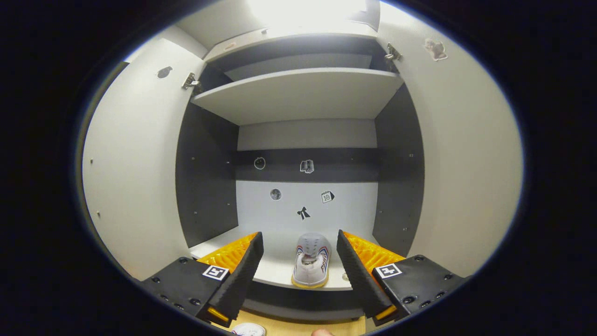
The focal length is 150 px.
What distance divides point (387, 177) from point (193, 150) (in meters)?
0.50

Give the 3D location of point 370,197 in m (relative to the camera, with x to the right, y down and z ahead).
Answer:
(0.215, 0.088, 0.410)

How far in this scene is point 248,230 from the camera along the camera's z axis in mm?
464

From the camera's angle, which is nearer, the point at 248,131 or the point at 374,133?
the point at 374,133

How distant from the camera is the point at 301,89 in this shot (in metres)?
0.28

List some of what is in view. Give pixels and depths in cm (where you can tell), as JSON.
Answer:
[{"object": "floor shoe", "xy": [248, 330]}, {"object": "shelf", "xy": [275, 275], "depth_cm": 23.2}]

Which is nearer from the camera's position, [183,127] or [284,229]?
[183,127]

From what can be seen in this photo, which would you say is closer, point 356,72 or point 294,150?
point 356,72

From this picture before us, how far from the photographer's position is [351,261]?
3.68 inches

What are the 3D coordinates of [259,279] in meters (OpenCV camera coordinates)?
(-0.080, 0.242, 0.212)

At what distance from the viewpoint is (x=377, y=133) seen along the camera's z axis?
0.40 metres

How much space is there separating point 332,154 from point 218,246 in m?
0.45

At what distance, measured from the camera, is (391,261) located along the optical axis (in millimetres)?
74

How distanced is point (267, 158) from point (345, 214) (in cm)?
31.5

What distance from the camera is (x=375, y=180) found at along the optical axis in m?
0.41

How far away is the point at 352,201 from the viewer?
1.380ft

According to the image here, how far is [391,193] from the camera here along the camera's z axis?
30.0cm

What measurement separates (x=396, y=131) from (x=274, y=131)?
36.3 centimetres
